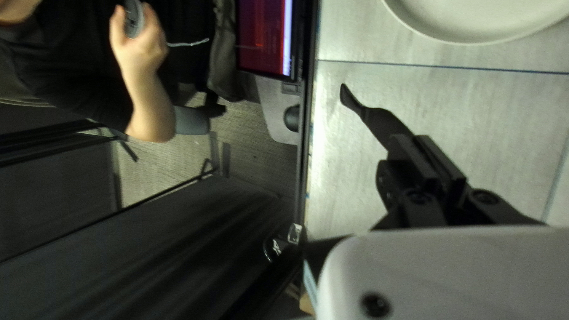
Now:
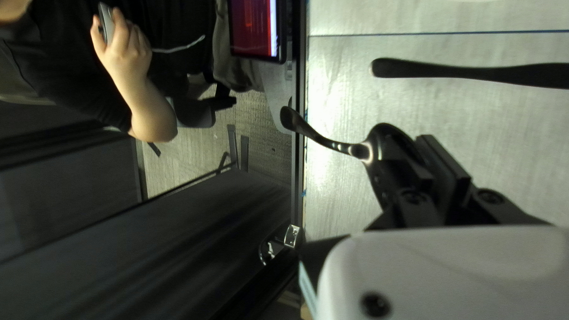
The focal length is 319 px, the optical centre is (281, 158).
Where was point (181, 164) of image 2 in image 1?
[160, 170]
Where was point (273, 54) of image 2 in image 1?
[285, 73]
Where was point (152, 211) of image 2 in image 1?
[136, 216]
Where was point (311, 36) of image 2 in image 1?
[320, 60]
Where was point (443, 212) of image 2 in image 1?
on the gripper
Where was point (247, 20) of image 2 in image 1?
[260, 42]
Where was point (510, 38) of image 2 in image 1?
[480, 73]
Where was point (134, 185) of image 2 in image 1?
[109, 191]
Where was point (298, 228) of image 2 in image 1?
[300, 227]
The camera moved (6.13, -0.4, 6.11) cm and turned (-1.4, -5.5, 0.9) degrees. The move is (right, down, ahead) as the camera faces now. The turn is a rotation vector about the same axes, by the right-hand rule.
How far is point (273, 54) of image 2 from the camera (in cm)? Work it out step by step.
In image 1: (285, 73)
Lens distortion: small
Without the rotation = (285, 73) rotated by (1.4, 5.5, -0.9) degrees = (314, 64)
Parallax in x = 314 − 273 = 41 px
Pixels from centre = 314 − 281 = 33 px
Depth = (focal length × move right − pixels from centre × move ahead) ÷ parallax = (319 × 6.13 − 33 × 6.11) ÷ 41 = (1955.47 − 201.63) ÷ 41 = 1753.84 ÷ 41 = 42.8 cm
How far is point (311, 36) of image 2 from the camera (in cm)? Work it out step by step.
In image 1: (320, 60)
Lens distortion: small
Without the rotation = (320, 60) rotated by (1.4, 5.5, -0.9) degrees = (350, 49)
Parallax in x = 350 − 311 = 39 px
Pixels from centre = 350 − 281 = 69 px
Depth = (focal length × move right − pixels from centre × move ahead) ÷ parallax = (319 × 6.13 − 69 × 6.11) ÷ 39 = (1955.47 − 421.59) ÷ 39 = 1533.88 ÷ 39 = 39.3 cm
